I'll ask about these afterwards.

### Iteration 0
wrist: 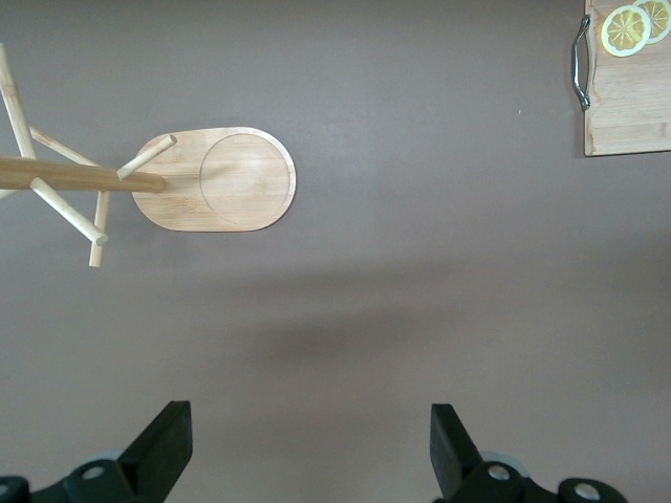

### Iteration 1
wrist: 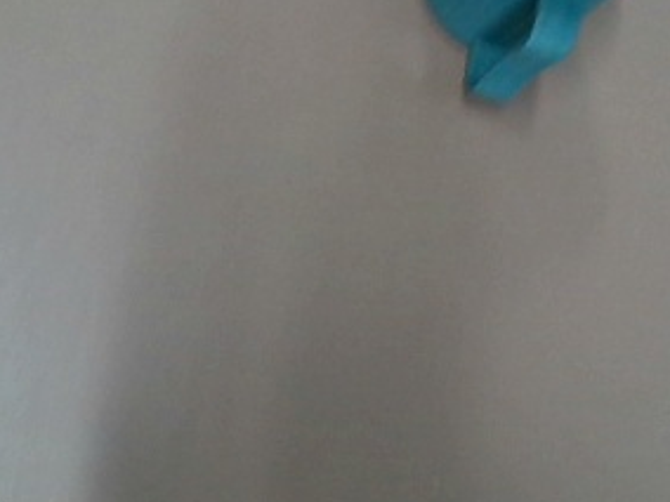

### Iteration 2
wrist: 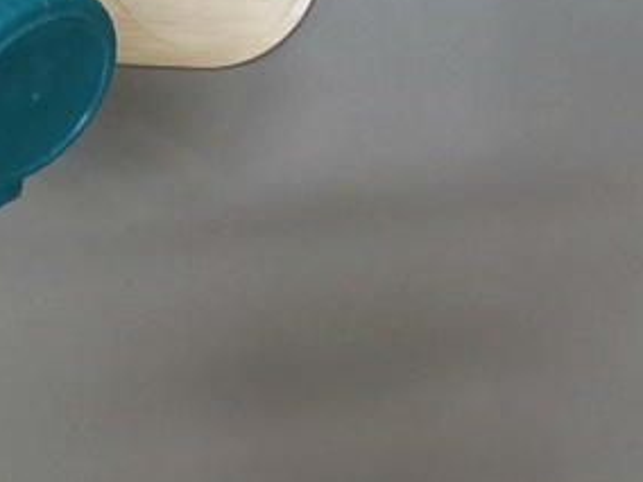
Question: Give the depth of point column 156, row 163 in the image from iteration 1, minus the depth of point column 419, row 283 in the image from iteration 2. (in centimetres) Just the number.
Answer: -20.1

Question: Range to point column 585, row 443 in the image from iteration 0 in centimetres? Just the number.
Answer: 61.5

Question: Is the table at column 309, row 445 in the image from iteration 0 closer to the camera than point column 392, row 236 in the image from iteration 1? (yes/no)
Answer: no

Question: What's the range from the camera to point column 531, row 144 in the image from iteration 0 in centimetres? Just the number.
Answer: 54.5

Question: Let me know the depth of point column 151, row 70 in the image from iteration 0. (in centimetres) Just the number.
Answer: 51.8

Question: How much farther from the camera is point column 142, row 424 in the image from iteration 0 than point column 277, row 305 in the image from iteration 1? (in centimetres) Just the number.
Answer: 22.1

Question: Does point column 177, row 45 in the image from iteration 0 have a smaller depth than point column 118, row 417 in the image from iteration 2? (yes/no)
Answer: yes

